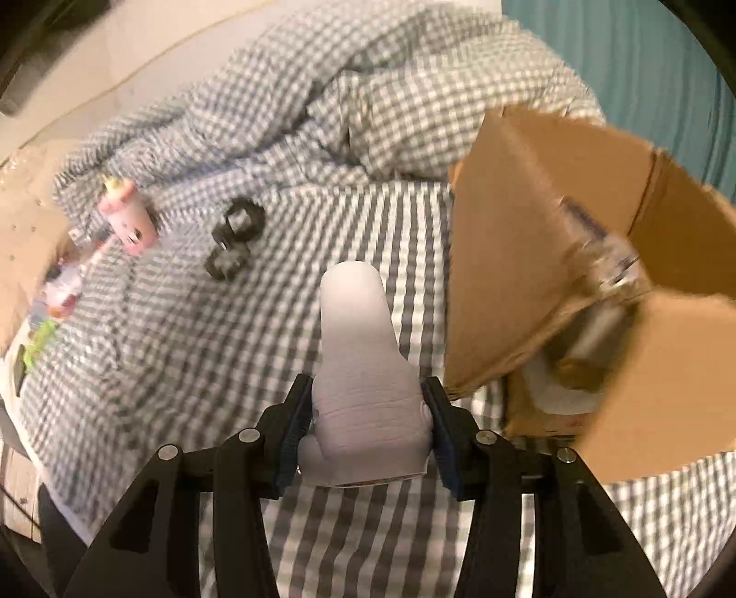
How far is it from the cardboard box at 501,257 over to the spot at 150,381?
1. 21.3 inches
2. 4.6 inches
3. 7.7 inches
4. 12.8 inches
4
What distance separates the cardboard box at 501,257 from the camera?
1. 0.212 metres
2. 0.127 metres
2
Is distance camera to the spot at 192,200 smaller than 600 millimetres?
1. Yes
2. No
1
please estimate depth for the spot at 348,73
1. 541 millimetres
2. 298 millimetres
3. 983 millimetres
2
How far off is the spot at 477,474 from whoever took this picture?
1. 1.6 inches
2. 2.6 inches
2
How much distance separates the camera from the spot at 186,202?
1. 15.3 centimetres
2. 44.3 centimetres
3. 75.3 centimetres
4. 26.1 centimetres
2
